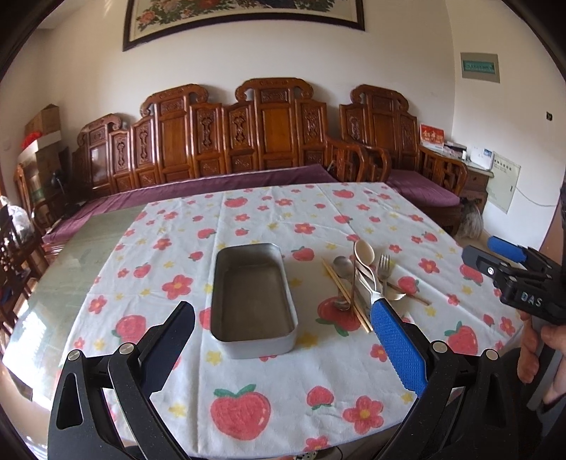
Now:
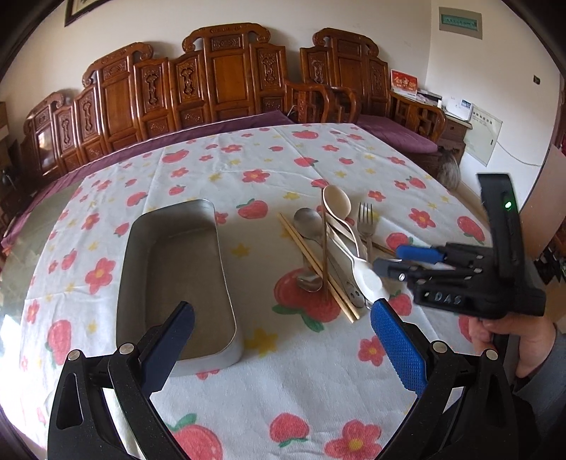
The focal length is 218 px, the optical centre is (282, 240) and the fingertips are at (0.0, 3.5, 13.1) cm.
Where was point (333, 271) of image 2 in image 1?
[358, 299]
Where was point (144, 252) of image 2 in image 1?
[221, 276]
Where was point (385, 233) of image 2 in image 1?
[397, 276]
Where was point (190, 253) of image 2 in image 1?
[257, 280]
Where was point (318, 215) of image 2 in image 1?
[350, 262]
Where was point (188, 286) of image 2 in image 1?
[257, 302]
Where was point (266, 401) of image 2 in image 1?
[307, 377]
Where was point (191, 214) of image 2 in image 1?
[262, 253]
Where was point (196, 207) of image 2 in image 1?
[265, 248]
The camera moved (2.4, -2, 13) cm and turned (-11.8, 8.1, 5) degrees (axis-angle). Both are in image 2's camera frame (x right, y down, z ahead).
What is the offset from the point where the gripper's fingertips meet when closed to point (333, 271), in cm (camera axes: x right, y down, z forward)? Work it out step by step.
Same point in image 1: (358, 299)
Lens distortion: too large to triangulate
Estimated depth ≈ 26.6 cm
Right of the camera ≈ 6.4 cm
Down from the camera ≈ 3.8 cm
Offset = (right, down, depth) - fingertips = (6.4, 3.8, 26.6) - (0.0, 3.5, 13.1) = (6.4, 0.3, 13.5) cm
If I closed now, would that point be between the fingertips? no
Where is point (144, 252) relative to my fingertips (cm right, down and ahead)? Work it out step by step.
Same point in image 1: (221, 276)
Lens distortion: too large to triangulate
Estimated depth ≈ 26.8 cm
Right of the camera ≈ -19.8 cm
Down from the camera ≈ 1.7 cm
Offset = (right, down, depth) - fingertips = (-19.8, 1.7, 26.8) - (0.0, 3.5, 13.1) = (-19.8, -1.8, 13.7) cm
If I closed now, would that point be between the fingertips? no
